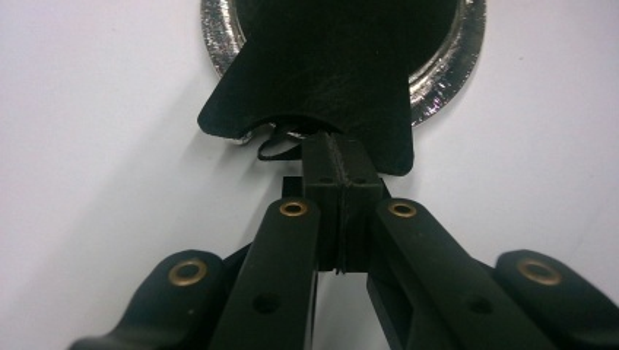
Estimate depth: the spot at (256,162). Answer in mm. It's about 113 millimetres away.
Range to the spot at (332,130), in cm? Maybe 9.9 centimetres.
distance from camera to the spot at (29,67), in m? Looks like 0.125 metres.
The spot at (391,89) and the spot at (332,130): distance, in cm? Roughly 2.5 centimetres.
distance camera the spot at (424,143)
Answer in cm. About 12.1 centimetres.
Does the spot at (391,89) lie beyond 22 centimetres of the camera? no
